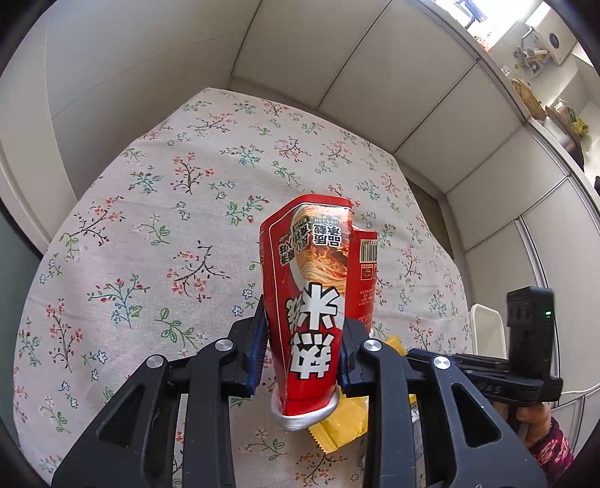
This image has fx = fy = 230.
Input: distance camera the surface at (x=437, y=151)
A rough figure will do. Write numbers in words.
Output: Eighty-eight centimetres
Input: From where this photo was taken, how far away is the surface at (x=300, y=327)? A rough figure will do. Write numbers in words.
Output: Seven centimetres
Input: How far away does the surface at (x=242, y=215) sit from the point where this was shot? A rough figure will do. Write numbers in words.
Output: Twenty-four centimetres
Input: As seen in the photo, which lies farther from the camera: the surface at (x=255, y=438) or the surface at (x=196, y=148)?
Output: The surface at (x=196, y=148)
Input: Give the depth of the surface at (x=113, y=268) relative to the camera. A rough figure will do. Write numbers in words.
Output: Fifteen centimetres
